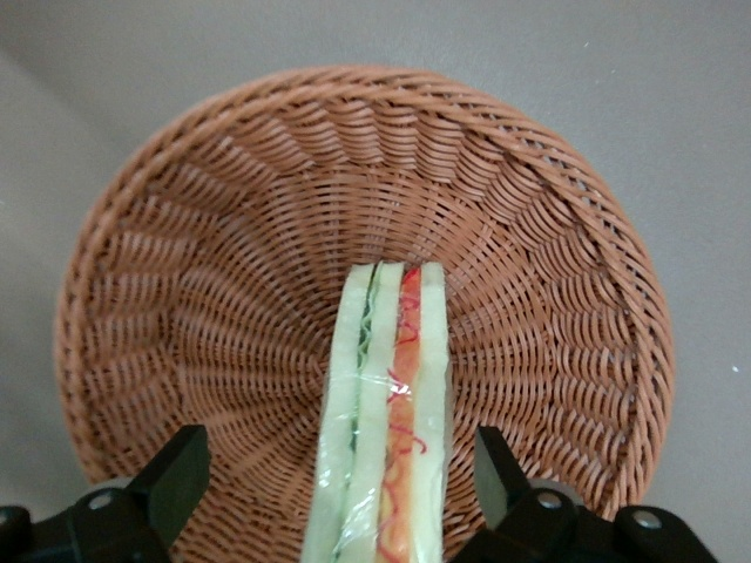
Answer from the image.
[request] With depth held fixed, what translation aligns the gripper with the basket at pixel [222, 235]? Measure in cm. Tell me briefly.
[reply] Move the gripper 7.3 centimetres left and 6.6 centimetres up.
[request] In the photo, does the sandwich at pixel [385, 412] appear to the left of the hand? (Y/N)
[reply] N.
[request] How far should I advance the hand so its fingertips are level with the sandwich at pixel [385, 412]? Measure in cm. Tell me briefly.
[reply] Looks like 2.1 centimetres.
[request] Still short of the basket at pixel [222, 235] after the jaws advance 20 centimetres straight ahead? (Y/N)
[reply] N.
